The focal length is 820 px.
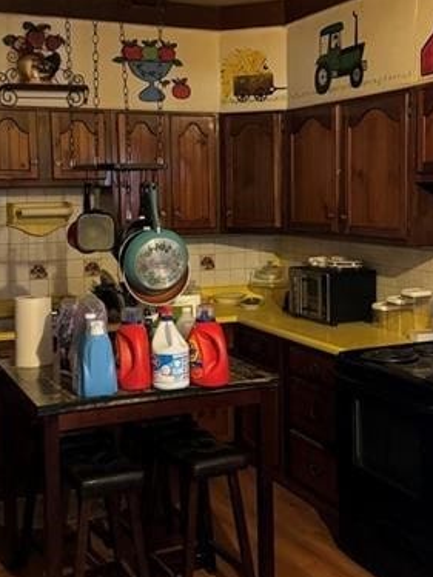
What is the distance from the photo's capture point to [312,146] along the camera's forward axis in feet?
13.9

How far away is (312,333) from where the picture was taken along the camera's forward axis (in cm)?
386

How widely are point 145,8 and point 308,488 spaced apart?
2637 millimetres

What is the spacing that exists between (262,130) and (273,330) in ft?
3.89

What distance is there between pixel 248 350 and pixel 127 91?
1550mm

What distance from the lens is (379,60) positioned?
3697mm

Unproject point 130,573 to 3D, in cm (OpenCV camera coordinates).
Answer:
(-34, 111, 332)

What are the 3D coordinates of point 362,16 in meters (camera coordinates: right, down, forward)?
(0.69, -1.28, 3.79)

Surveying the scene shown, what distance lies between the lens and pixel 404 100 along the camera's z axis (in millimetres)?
3519

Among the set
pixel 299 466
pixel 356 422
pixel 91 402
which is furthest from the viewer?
pixel 299 466

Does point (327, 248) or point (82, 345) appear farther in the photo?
point (327, 248)

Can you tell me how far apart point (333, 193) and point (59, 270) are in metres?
1.60

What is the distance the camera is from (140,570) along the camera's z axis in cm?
288

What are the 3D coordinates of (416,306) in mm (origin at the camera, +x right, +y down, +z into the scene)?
(947, 84, 3877)

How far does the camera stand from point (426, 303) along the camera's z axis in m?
3.85

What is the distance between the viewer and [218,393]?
285 centimetres

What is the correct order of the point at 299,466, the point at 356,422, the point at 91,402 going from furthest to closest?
the point at 299,466
the point at 356,422
the point at 91,402

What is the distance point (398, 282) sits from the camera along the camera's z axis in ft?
13.3

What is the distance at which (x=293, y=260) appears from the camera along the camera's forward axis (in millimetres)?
5002

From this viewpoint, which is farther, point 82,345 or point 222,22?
point 222,22

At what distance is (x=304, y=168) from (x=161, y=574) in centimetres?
213

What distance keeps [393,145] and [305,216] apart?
0.81m

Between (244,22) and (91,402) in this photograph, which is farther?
(244,22)
